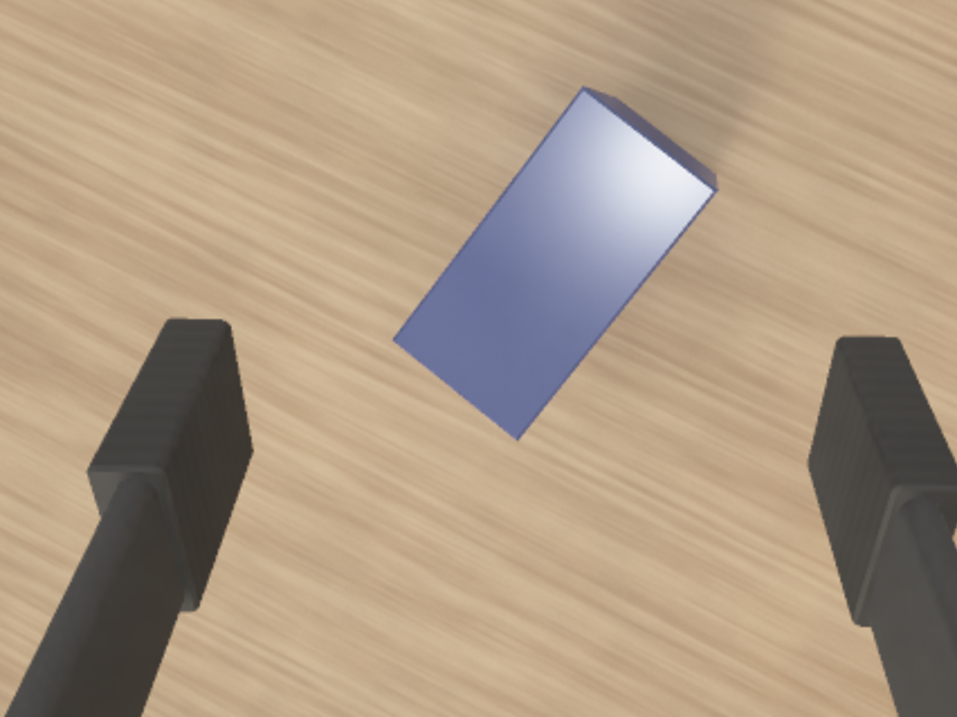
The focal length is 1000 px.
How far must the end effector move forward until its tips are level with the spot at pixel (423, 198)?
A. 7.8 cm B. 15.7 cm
B
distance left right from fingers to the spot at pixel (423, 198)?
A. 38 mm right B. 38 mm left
B
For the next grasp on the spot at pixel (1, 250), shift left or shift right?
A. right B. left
B
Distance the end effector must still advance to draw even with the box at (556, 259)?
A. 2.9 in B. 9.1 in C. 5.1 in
A
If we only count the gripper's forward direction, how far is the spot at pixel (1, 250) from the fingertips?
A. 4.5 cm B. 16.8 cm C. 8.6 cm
B
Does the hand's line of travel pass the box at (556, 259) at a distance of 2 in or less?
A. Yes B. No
A
